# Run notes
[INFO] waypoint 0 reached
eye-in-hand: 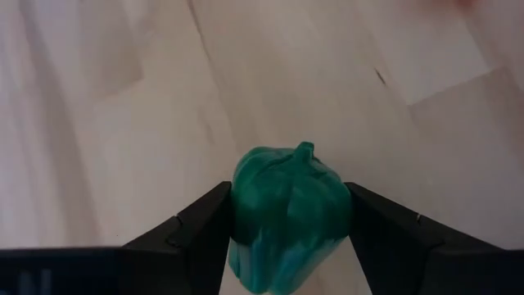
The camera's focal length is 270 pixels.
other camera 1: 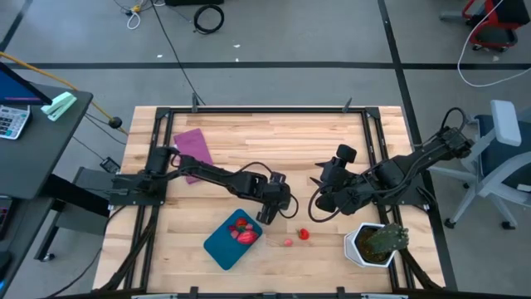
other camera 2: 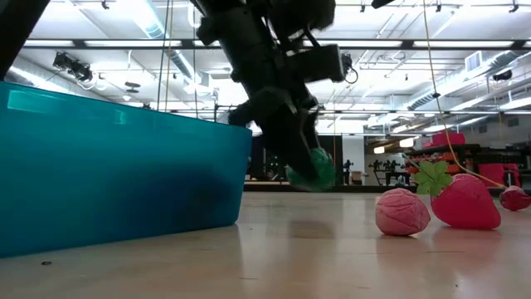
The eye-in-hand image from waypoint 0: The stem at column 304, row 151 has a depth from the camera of 99 millimeters.
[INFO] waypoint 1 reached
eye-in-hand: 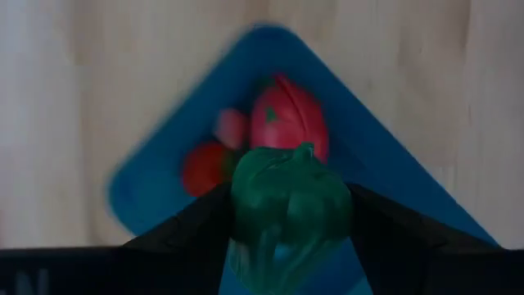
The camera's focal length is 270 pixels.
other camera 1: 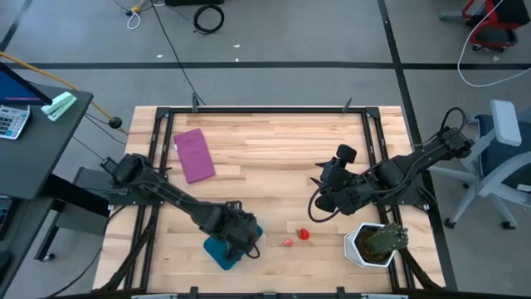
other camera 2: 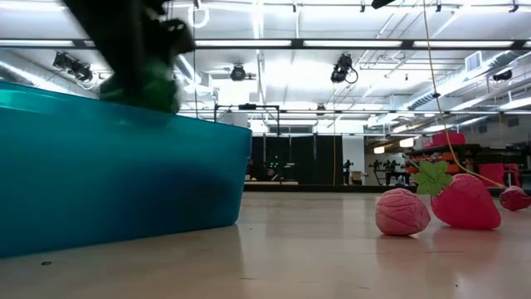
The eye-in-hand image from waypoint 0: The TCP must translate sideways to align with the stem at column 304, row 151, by 5 millimeters to the right.
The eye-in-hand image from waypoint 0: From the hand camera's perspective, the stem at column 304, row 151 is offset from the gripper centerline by 21 millimeters up.
